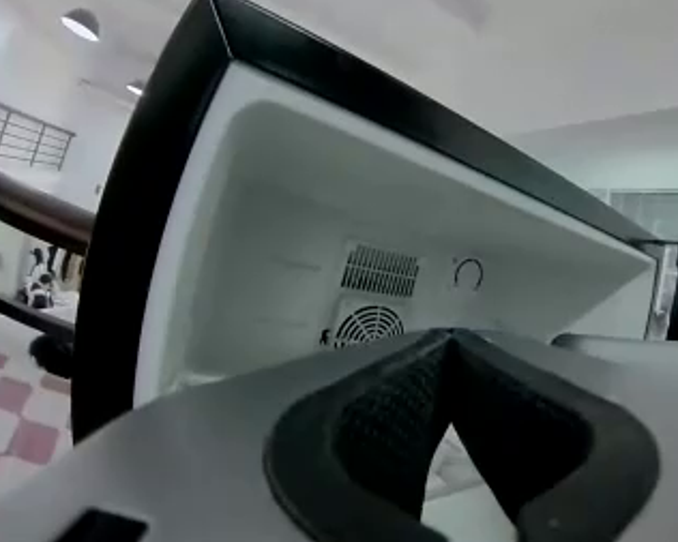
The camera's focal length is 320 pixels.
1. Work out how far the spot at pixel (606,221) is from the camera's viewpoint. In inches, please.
about 6.2 in
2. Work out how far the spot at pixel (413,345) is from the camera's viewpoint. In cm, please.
about 9.8 cm
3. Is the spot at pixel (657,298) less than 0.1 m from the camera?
nope
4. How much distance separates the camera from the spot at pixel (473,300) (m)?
about 0.390 m
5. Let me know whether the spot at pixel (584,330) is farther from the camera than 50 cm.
nope
